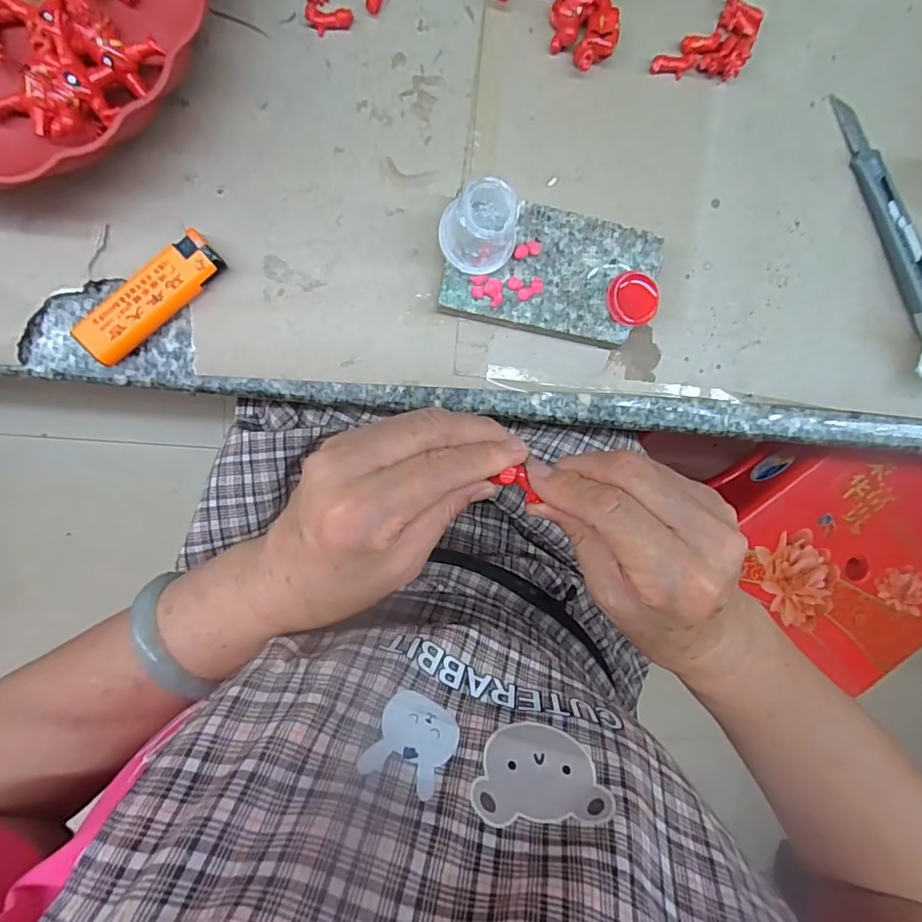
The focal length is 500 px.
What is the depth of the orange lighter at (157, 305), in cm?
25.3
